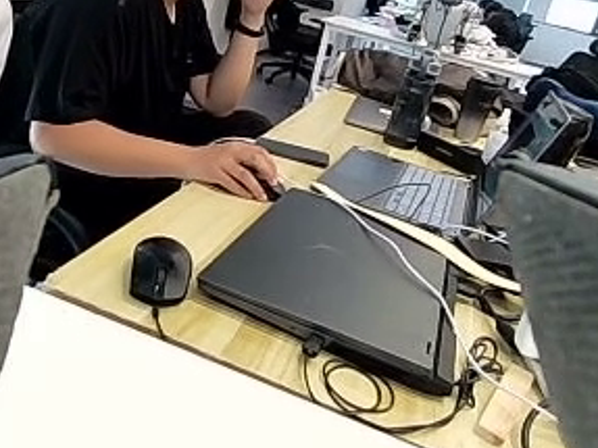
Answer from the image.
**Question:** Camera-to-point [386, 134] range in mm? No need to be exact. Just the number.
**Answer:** 1402

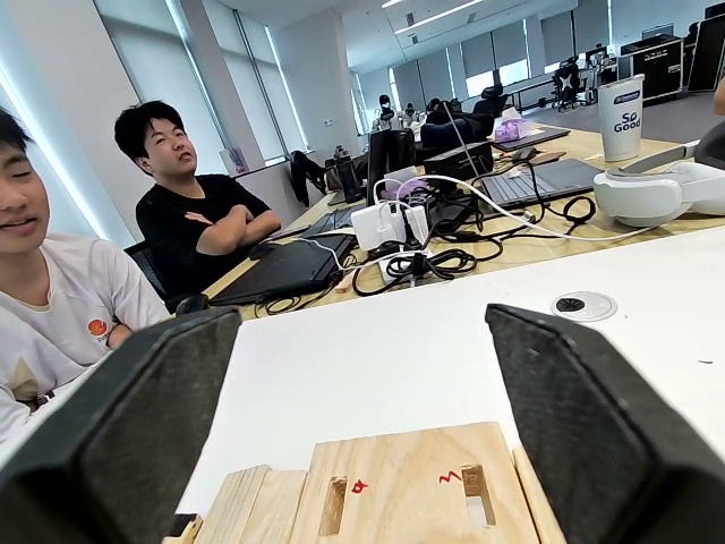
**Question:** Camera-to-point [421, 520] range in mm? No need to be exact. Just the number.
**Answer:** 188

